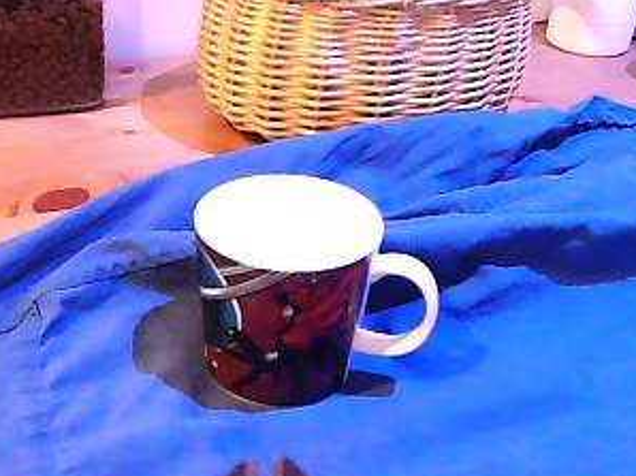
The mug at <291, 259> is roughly 0.099 m across.
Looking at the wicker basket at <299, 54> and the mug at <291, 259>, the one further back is the wicker basket.
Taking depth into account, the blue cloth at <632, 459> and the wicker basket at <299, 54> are 0.308 m apart.
